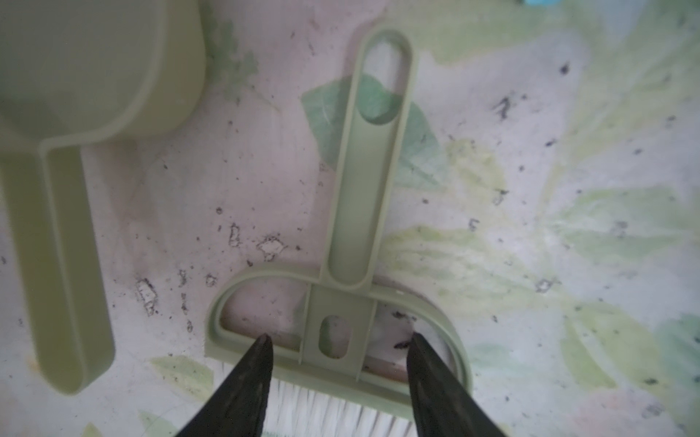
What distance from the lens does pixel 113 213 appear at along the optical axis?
0.352ft

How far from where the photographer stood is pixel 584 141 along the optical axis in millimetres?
73

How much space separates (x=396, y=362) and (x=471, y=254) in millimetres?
53

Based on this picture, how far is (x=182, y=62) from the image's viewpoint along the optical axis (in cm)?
7.0

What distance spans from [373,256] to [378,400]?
0.058 meters

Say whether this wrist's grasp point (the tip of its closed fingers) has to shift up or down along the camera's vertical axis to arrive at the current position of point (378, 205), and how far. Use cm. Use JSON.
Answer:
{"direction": "up", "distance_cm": 5.3}

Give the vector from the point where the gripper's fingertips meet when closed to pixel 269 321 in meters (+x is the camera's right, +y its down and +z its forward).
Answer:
(-0.031, -0.005, 0.013)

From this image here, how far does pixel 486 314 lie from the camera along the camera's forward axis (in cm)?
9.0

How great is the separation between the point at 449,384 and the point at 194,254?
0.104 metres

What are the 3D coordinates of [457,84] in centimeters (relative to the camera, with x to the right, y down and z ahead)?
(3.5, -3.6, 7.4)

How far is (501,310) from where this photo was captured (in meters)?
0.089

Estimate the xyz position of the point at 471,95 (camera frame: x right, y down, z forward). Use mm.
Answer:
(40, -33, 74)

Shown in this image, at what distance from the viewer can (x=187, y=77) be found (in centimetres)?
7.5

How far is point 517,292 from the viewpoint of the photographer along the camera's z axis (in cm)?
8.6

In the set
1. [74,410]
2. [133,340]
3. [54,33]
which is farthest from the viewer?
[74,410]

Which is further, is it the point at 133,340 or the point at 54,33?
the point at 133,340

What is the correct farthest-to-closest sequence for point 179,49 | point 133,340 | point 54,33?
point 133,340
point 54,33
point 179,49

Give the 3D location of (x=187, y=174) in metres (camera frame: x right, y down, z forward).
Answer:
(-0.061, -0.013, 0.097)

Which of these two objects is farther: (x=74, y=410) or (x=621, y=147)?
(x=74, y=410)

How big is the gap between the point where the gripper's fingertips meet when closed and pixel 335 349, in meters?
0.012

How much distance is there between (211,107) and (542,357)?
5.84 inches

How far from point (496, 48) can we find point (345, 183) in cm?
5.8

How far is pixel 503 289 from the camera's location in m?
0.087

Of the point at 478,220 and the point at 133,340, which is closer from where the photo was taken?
the point at 478,220

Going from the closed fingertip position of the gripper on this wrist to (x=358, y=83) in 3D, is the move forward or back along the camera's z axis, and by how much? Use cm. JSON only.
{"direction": "back", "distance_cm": 1.8}

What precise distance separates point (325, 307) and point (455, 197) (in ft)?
0.199

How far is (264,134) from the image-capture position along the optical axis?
0.289 feet
